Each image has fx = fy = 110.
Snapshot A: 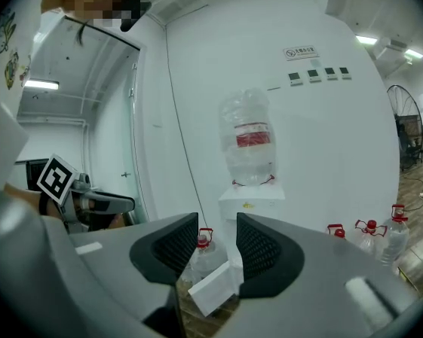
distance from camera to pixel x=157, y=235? It's 6.9 cm away.
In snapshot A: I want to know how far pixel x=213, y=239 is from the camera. Approximately 78.7 cm.
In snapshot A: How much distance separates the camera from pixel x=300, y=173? Somewhere near 57.2 cm.
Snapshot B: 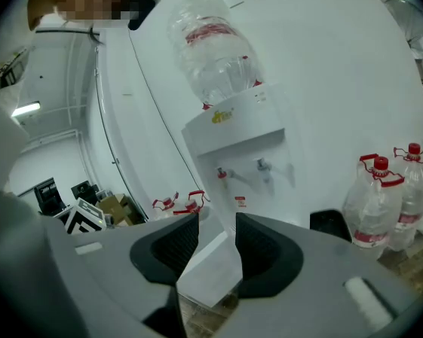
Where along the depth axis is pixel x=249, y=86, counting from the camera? Maybe 28.4 cm.
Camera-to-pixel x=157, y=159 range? It's about 88.3 cm away.
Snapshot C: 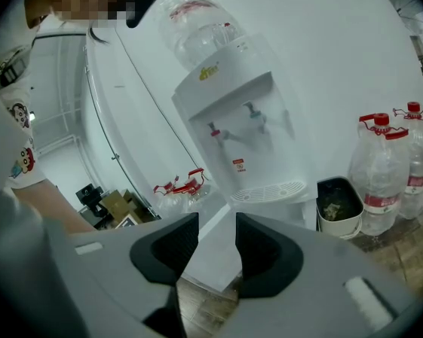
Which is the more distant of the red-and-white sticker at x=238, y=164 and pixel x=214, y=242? Farther: pixel x=214, y=242
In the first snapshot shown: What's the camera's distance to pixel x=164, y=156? Estimated at 100.6 cm.
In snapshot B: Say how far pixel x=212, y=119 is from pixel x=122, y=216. The distance is about 151.8 cm.
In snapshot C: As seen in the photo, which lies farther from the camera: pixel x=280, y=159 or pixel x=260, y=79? That's pixel x=280, y=159.
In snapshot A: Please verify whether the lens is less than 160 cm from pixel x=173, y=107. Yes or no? Yes.
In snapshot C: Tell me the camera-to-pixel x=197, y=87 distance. Estimated at 24.4 cm.
